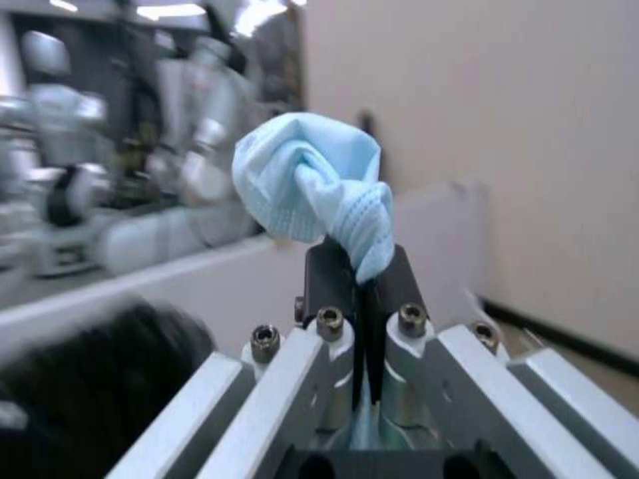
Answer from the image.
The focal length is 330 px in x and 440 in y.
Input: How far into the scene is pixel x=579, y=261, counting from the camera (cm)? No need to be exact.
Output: 100 centimeters, roughly.
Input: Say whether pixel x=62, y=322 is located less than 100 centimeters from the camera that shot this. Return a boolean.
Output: true
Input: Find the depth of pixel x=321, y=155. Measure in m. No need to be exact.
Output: 0.12 meters from the camera.
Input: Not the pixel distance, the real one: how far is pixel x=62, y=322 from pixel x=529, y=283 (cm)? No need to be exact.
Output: 131 centimeters or so.
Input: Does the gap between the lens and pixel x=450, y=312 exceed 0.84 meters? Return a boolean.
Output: true
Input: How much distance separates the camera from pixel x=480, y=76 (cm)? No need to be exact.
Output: 117 centimeters, roughly.
